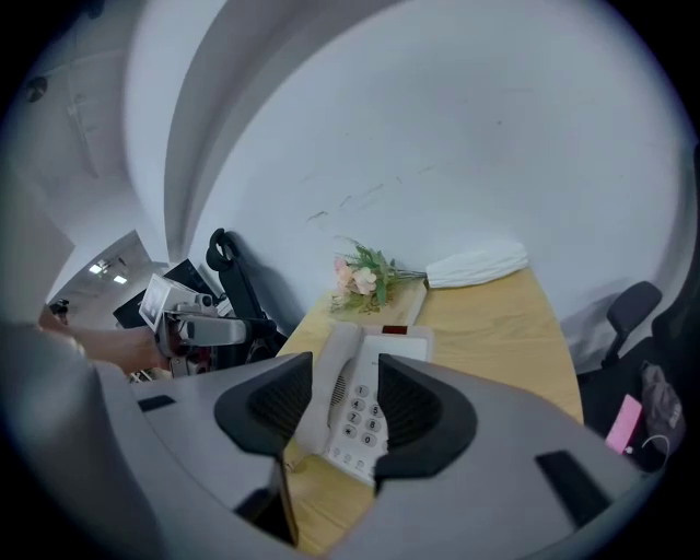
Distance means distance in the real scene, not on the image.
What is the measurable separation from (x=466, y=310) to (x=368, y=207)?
30.9 centimetres

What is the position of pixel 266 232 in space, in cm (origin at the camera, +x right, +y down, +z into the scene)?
(-32.0, -17.1, 58.7)

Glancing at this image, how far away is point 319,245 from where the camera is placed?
0.510 m

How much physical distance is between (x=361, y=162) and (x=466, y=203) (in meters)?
0.236

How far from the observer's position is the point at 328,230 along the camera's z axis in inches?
18.23

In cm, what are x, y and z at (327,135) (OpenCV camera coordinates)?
(-4.9, -31.9, 30.4)

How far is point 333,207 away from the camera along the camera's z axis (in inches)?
16.28

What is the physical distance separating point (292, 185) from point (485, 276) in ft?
1.742

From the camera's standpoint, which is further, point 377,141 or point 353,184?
point 353,184

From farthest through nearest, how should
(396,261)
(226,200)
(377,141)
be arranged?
1. (226,200)
2. (396,261)
3. (377,141)

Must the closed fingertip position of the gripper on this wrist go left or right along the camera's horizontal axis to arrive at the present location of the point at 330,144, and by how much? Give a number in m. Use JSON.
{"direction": "left", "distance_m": 0.035}

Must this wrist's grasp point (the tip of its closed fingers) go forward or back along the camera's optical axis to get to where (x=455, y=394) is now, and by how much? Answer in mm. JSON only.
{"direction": "back", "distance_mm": 57}

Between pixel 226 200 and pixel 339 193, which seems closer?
pixel 339 193

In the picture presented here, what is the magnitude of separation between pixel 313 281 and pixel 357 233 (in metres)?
0.294

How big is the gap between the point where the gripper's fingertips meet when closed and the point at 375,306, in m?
0.240

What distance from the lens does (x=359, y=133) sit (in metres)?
0.281

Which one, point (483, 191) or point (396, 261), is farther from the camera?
point (396, 261)

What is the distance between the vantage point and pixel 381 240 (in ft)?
1.336

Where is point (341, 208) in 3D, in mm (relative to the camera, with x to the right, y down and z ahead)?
(-20, -175, 405)

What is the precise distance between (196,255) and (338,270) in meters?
1.723

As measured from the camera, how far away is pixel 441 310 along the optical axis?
1.011 ft

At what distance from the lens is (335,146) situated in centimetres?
31.4

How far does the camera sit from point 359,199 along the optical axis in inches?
14.69

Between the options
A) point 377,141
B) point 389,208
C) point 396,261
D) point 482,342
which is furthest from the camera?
point 396,261

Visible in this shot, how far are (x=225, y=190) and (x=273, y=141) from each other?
366 millimetres

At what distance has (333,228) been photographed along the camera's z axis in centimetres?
45.1

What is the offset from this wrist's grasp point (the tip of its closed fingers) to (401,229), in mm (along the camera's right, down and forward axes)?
(129, -164, 262)
